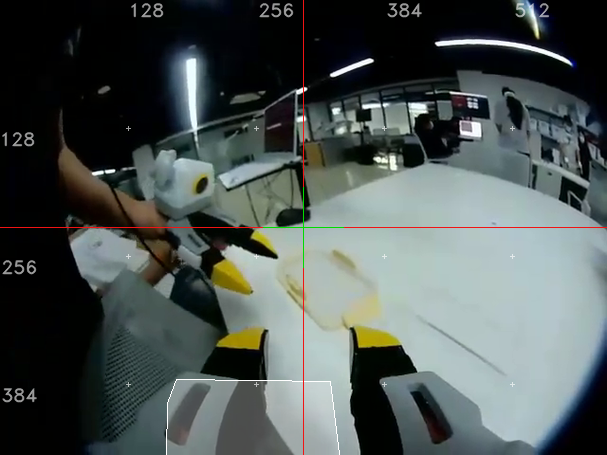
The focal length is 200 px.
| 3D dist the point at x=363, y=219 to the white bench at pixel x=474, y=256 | 28.6 centimeters. |
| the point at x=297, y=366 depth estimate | 19.9 centimeters. |
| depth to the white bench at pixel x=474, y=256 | 27.9 centimeters. |
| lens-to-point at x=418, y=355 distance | 17.3 centimeters. |
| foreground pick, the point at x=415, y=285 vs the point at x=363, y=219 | The point at x=415, y=285. |
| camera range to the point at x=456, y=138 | 220.8 centimeters. |
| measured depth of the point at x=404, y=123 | 435.2 centimeters. |
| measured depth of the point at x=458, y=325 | 18.5 centimeters. |
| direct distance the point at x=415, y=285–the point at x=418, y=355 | 12.0 centimeters. |
